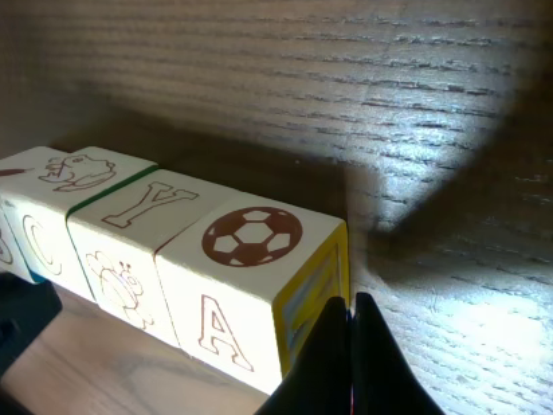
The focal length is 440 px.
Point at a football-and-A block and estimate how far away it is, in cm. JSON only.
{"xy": [210, 262], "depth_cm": 8.7}
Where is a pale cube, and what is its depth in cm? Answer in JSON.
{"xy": [79, 175], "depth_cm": 12.0}
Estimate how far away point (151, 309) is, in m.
0.102
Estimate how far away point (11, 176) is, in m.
0.122
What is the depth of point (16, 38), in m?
0.132
